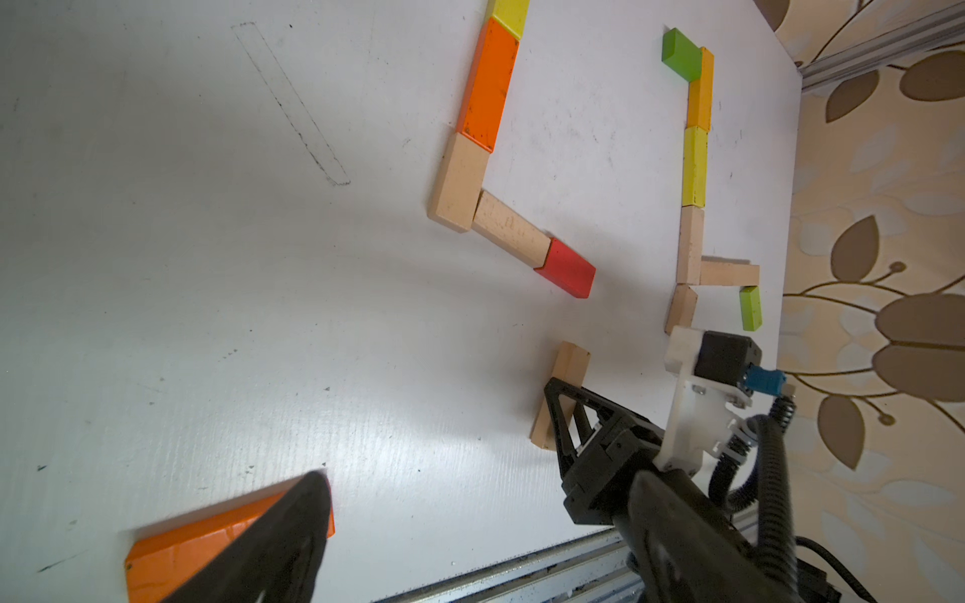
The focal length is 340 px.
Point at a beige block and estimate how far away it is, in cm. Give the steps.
Pixel: (460, 174)
Edge pixels: (447, 226), (470, 139)
Size in the image = √((470 − 447)² + (226 − 139)²) = 90 px
True size ≈ 6.1 cm
Depth = focal length × true size / size in the image = 340 × 6.1 / 90 = 23.0 cm
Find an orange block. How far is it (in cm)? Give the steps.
Pixel: (490, 74)
Edge pixels: (474, 140), (502, 26)
Size in the image = √((502 − 474)² + (140 − 26)²) = 117 px
True size ≈ 8.8 cm
Depth = focal length × true size / size in the image = 340 × 8.8 / 117 = 25.6 cm
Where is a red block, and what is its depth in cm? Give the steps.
Pixel: (568, 271)
Edge pixels: (558, 286), (578, 254)
Size in the image = √((578 − 558)² + (286 − 254)²) = 38 px
True size ≈ 3.3 cm
Depth = focal length × true size / size in the image = 340 × 3.3 / 38 = 29.5 cm
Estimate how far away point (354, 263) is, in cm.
21.4
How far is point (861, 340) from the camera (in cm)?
56.0
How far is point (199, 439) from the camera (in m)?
0.175
